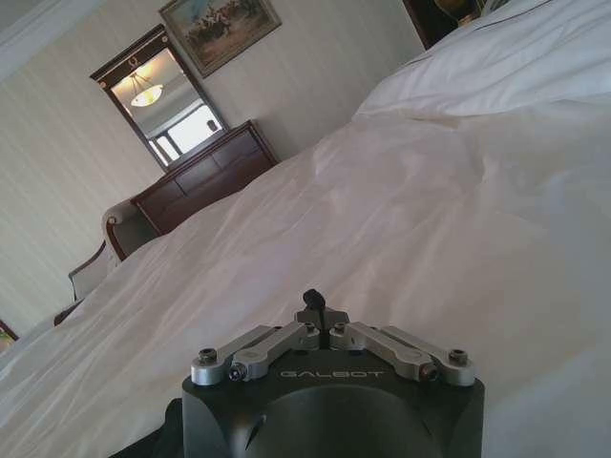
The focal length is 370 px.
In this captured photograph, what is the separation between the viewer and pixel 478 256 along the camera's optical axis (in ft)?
0.782

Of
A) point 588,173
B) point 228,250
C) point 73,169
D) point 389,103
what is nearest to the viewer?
point 588,173

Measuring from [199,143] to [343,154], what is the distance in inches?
110.21

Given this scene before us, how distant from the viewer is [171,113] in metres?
3.215

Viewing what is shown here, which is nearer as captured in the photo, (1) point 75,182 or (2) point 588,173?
(2) point 588,173

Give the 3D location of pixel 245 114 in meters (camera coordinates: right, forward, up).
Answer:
(-0.478, 3.256, 1.025)

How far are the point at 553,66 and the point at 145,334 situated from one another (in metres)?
0.584

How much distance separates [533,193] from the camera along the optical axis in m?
0.254

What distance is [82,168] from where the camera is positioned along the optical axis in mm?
3325

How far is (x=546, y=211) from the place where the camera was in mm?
233

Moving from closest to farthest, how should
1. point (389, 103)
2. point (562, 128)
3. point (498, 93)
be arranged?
point (562, 128) → point (498, 93) → point (389, 103)

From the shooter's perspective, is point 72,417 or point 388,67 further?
point 388,67

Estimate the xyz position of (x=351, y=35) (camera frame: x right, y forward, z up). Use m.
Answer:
(0.425, 3.096, 1.641)

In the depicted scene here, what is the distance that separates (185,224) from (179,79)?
2.328m

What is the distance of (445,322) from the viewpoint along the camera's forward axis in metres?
0.215

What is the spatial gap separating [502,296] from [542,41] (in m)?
0.395

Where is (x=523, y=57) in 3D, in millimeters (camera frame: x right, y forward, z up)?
(277, 460, 218)

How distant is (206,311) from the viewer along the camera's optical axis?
453 mm

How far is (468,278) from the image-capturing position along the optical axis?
0.229 metres

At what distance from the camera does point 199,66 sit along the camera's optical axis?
3120mm

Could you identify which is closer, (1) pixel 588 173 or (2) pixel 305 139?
(1) pixel 588 173

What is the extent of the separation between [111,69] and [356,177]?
322.2 centimetres

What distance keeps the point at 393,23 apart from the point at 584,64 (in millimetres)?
3207
